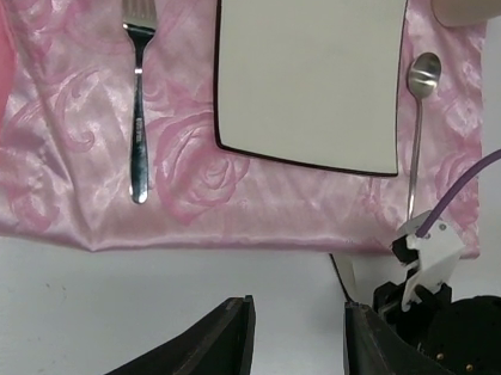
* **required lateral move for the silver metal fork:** Left
